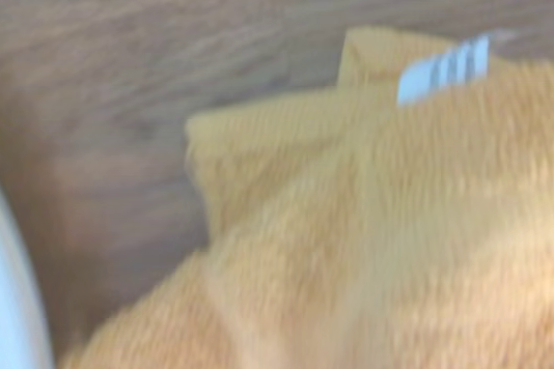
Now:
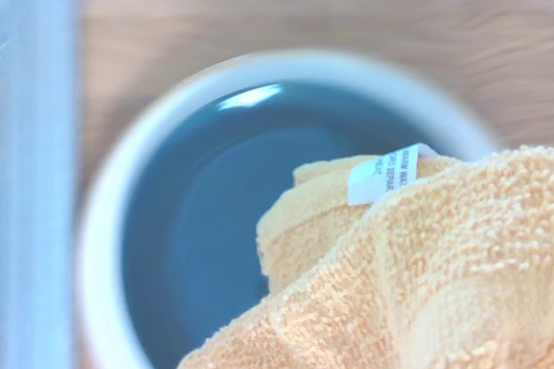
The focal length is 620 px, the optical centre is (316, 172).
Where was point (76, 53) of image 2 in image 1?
out of view
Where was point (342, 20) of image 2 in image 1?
out of view
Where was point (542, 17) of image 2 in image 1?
out of view
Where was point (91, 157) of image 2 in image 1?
out of view
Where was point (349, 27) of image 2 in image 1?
out of view
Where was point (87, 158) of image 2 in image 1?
out of view
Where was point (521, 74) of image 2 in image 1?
out of view
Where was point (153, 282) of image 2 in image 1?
out of view
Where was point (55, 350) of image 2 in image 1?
out of view
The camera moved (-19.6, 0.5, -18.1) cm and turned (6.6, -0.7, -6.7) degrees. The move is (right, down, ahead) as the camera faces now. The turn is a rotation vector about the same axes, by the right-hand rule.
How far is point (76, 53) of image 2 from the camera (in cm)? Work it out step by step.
In image 1: out of view, so can't triangulate
Depth by eye ~ 38.0 cm
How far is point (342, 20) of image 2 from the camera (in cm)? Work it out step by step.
In image 1: out of view, so can't triangulate
Depth by eye ~ 37.8 cm
